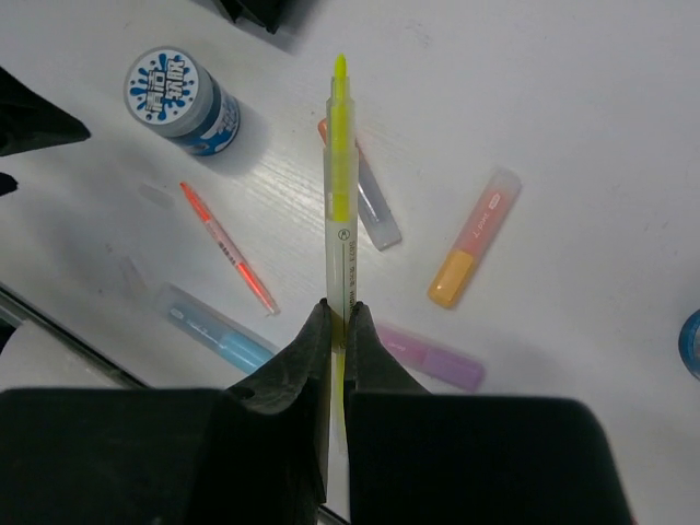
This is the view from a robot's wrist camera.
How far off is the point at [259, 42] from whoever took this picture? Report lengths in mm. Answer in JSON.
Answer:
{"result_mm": 385}
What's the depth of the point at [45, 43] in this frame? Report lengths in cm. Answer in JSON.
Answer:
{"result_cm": 41.4}
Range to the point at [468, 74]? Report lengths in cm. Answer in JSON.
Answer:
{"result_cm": 35.9}
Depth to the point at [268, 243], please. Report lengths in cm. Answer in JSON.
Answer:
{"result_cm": 37.2}
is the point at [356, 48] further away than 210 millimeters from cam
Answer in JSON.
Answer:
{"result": true}
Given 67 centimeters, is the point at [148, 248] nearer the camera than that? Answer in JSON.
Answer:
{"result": true}
